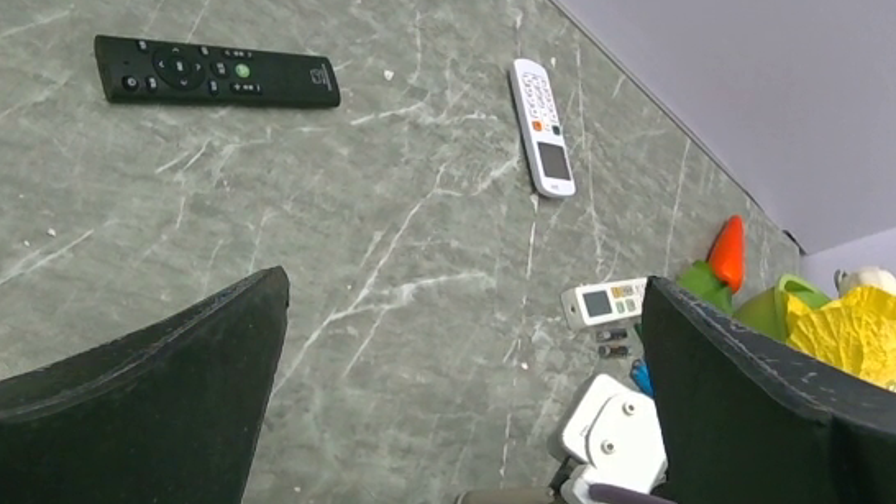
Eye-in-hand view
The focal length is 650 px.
A shout from the camera bounces off each object. Which of the slim white remote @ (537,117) or the remote control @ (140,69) sends its echo back slower? The slim white remote.
If a hand at the photo's centre reaches for the remote control, does it go left or right? Left.
Suppose the robot picks up the slim white remote, then the remote control. Which way does its hand move between the picks, left or right? Left.
